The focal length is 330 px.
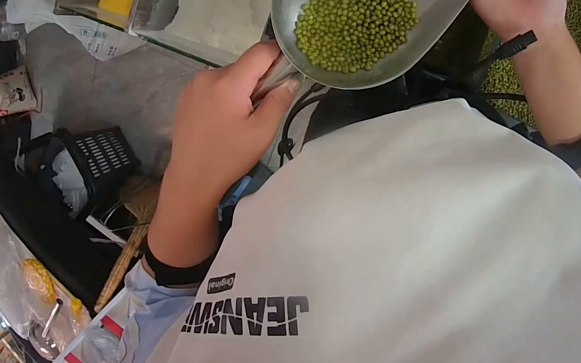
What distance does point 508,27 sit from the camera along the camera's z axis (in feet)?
0.590

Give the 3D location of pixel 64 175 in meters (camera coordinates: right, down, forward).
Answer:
(-1.146, 0.018, 1.411)

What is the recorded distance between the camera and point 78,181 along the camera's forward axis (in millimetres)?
1405

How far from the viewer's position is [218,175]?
0.739 ft

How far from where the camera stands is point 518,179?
0.140 m

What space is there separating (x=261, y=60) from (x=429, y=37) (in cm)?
12.4

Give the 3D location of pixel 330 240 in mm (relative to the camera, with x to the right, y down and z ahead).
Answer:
(18, 28, 156)

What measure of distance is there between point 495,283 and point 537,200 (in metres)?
0.047

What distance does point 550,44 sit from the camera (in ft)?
0.556

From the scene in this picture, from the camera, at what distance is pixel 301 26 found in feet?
0.773

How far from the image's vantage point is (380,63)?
0.791 ft

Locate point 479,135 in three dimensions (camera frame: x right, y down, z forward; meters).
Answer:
(0.107, -0.023, 0.166)

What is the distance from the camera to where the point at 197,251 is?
0.243 meters

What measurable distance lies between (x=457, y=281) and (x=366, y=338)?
0.162ft

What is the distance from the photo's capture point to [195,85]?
20.7 centimetres
